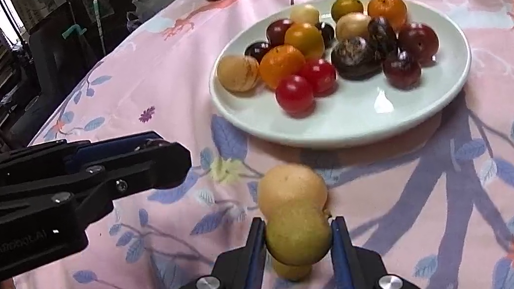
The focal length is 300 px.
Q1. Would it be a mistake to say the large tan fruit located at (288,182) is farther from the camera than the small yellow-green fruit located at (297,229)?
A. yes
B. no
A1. B

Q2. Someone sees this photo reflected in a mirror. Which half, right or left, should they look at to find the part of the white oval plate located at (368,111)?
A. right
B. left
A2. B

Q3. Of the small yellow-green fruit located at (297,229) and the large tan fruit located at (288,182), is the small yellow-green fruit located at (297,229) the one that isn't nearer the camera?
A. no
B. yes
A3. A

